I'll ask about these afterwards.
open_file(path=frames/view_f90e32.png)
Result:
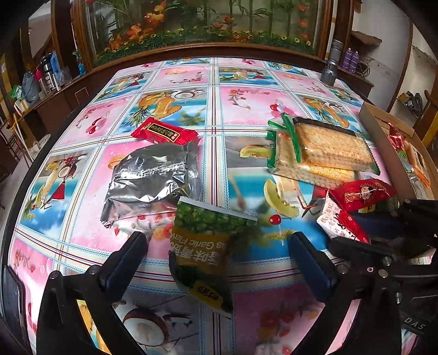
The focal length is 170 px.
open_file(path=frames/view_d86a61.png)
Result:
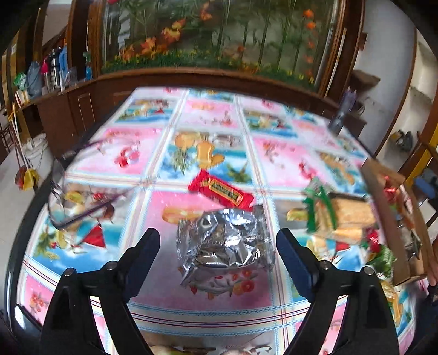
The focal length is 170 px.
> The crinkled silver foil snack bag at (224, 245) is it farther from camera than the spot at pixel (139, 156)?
no
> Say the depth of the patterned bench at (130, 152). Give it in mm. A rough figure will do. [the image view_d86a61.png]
231mm
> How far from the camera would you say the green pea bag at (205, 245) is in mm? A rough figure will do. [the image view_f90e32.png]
88mm
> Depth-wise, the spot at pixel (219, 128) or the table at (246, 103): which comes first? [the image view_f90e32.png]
the spot at pixel (219, 128)
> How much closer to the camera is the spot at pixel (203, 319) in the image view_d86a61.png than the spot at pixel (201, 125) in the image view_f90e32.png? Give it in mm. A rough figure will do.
88mm
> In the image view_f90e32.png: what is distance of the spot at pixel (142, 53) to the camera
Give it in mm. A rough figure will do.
778mm
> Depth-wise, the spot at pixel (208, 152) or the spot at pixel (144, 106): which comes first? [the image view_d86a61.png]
the spot at pixel (208, 152)
